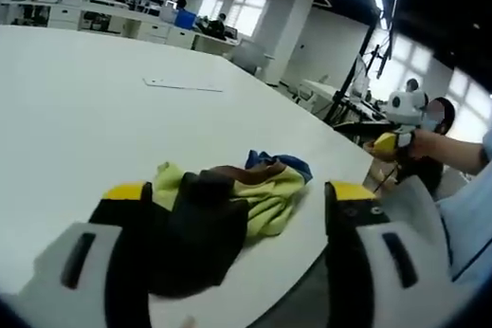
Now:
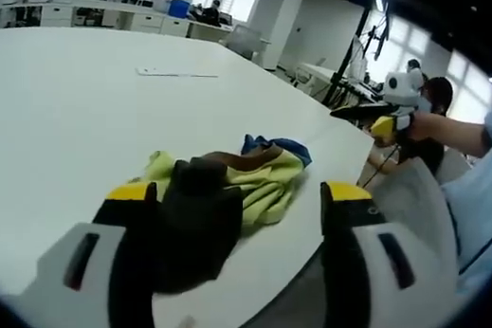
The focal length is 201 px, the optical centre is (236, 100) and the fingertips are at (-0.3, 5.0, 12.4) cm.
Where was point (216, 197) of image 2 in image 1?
[223, 209]
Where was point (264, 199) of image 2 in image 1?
[266, 212]
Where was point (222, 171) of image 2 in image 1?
[229, 184]
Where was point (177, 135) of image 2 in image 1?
[183, 147]
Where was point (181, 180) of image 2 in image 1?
[189, 191]
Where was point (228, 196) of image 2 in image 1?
[235, 208]
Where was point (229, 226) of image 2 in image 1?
[234, 236]
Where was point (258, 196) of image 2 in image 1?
[261, 209]
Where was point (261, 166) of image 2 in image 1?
[265, 180]
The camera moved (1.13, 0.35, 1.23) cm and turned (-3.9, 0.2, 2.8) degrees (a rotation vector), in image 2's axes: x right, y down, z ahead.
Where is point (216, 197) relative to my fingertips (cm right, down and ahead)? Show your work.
Match in image 1: (223, 209)
Lens distortion: significant, but it mostly cancels in the depth
Without the rotation = (223, 209) rotated by (3.9, -0.2, -2.8) degrees = (228, 192)
Parallax in x = 228 − 216 = 12 px
Pixels from centre = 228 − 236 = -8 px
Depth = (focal length × move right − pixels from centre × move ahead) ÷ parallax = (201 × 1.13 − (-8) × 1.23) ÷ 12 = (227.13 − (-9.84)) ÷ 12 = 236.97 ÷ 12 = 19.7 cm
Right of the camera ≈ -2.2 cm
Down from the camera ≈ 10.5 cm
Offset = (right, down, depth) − fingertips = (-2.2, 10.5, 19.7) − (-0.3, 5.0, 12.4) = (-1.9, 5.5, 7.3) cm
Between the fingers? no
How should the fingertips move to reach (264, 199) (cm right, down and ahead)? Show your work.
Match in image 1: (266, 212)
Lens distortion: too large to triangulate
Depth ≈ 23.9 cm
Right of the camera ≈ 3.6 cm
Down from the camera ≈ 13.1 cm
Offset = (right, down, depth) − fingertips = (3.6, 13.1, 23.9) − (-0.3, 5.0, 12.4) = (3.9, 8.1, 11.5) cm
Between the fingers? no
